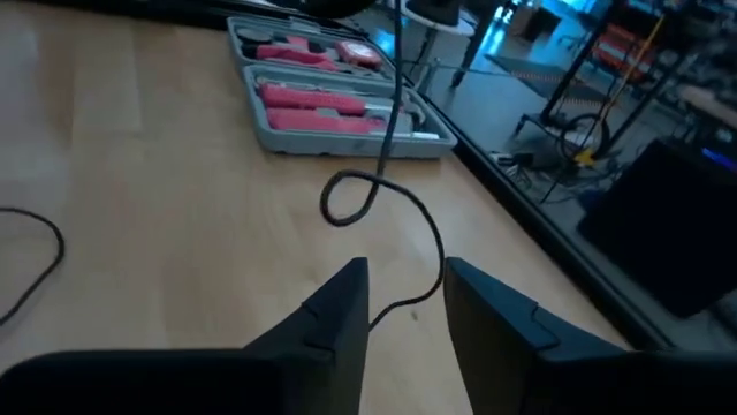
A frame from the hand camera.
> if the hand moves 16 in straight ahead, does it still fall short of the tool case seen at (320,110)
(Y/N)
N
> if the hand moves 10 in straight ahead, does it still fall short of the grey tray seen at (282,142)
(Y/N)
N
> How far laterally do the gripper fingers have to travel to be aligned with the tool case seen at (320,110)? [inches] Just the number. Count right as positive.
-2.4
> Which side would I find the grey tray seen at (282,142) on relative to my fingers, left or right?
left
